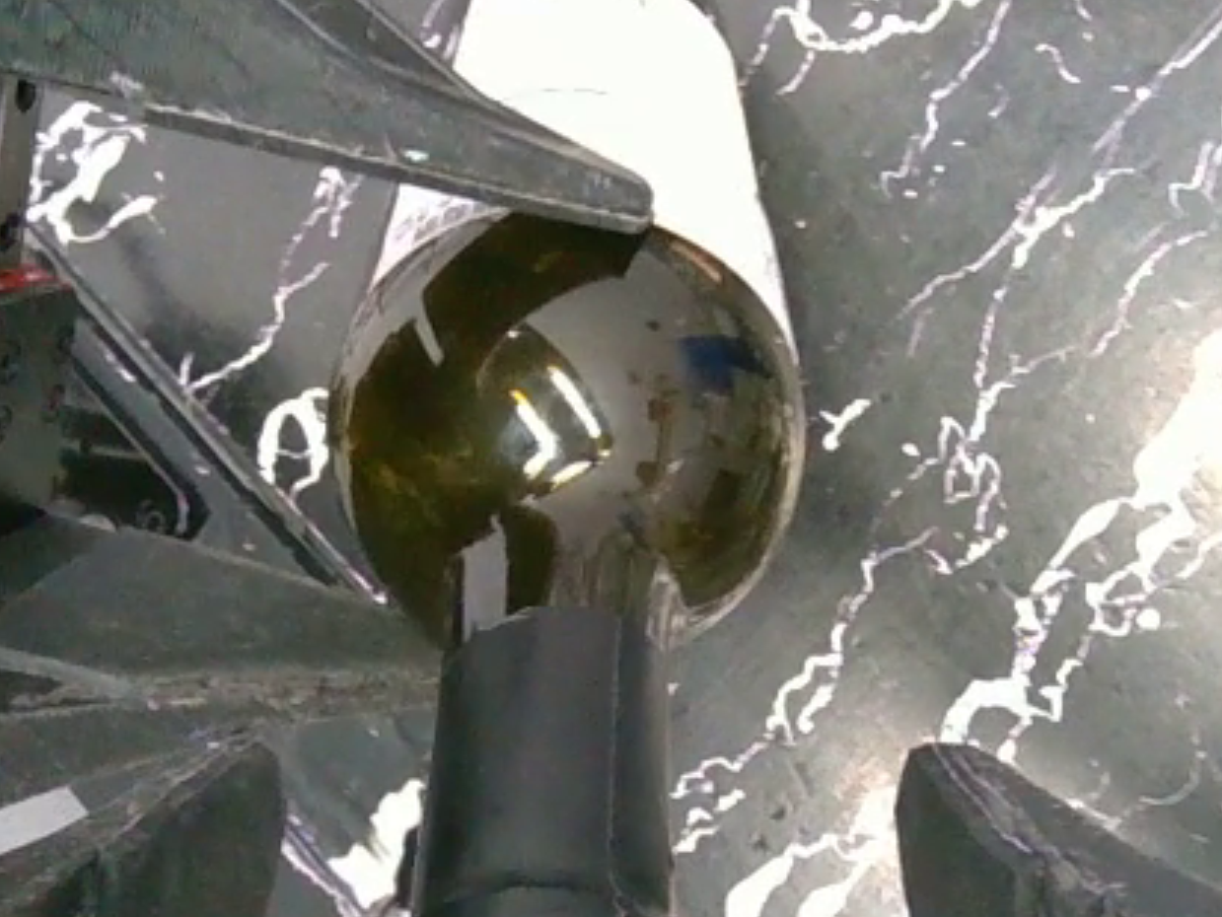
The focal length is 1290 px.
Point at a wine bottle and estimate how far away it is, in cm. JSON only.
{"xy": [566, 421], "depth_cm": 17.4}
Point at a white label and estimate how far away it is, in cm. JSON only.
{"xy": [590, 45], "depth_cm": 21.6}
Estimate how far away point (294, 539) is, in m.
0.404
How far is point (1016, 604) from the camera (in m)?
0.321
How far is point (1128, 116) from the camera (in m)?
0.311
